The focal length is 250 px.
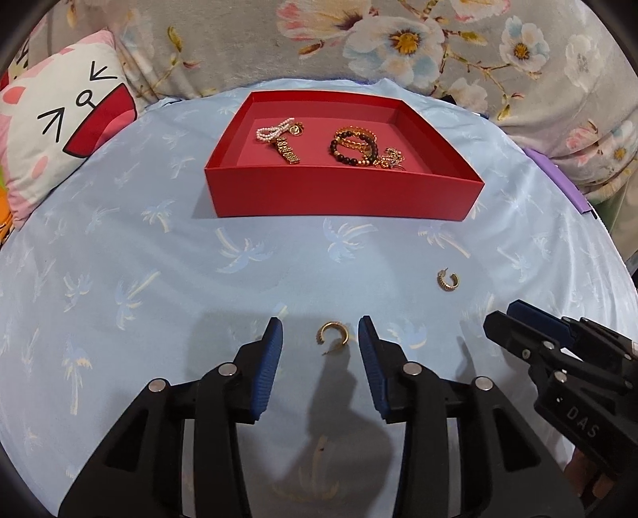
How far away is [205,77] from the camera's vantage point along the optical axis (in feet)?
1.258

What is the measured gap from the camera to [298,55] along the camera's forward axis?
14.76 inches

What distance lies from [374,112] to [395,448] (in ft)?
1.372

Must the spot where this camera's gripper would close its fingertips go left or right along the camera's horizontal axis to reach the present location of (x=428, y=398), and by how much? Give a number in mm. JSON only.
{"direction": "right", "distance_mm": 33}

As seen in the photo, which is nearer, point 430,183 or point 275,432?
point 275,432

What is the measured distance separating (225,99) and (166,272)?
14.62 inches

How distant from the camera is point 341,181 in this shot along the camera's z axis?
0.176 meters

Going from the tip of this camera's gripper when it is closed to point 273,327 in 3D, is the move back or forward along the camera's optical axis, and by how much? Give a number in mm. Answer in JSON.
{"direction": "back", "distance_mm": 25}

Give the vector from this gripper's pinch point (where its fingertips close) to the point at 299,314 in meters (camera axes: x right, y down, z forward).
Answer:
(-0.012, 0.000, 0.017)

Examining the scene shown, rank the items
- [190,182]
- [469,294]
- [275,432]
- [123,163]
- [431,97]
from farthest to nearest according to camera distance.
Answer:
[431,97], [123,163], [190,182], [469,294], [275,432]

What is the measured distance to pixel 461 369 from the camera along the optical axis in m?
0.128

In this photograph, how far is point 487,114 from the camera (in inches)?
17.87

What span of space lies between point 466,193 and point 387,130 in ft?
0.680

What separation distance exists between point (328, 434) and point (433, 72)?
0.646m

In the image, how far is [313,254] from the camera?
17.9 cm

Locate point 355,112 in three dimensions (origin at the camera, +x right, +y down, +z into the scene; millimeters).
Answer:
(58, -233, 340)

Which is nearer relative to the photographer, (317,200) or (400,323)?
(400,323)

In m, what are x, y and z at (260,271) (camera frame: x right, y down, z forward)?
(-0.040, 0.009, 0.165)

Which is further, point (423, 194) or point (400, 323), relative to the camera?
point (423, 194)

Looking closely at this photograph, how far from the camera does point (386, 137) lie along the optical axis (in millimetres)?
319

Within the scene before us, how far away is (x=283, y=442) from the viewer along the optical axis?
0.099 meters

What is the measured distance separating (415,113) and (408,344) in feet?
1.025

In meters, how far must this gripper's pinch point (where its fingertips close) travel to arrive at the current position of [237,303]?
0.055

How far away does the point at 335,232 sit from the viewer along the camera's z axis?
194 millimetres

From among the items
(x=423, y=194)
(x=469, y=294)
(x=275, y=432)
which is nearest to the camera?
(x=275, y=432)

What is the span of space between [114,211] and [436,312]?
0.320 meters

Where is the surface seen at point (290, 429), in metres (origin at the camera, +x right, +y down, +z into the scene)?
(-0.015, 0.089, 0.104)
